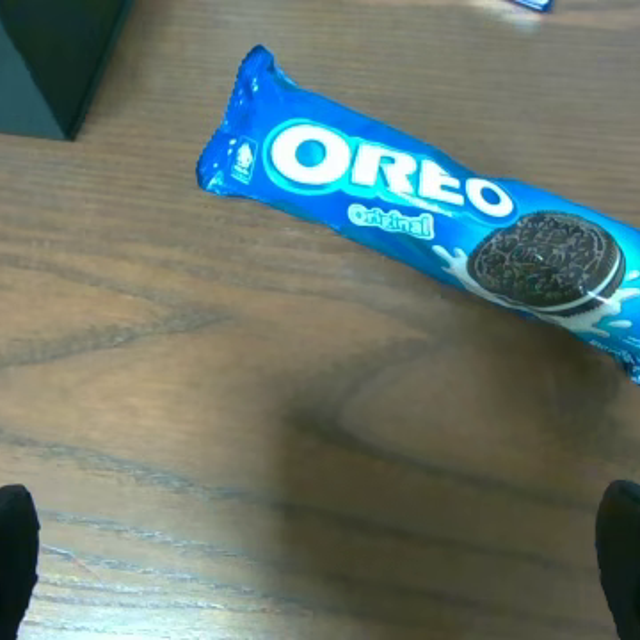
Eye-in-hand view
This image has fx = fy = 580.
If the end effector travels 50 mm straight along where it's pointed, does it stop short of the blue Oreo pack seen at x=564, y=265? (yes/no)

yes

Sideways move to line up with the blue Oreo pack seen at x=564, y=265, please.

0.082 m to the right

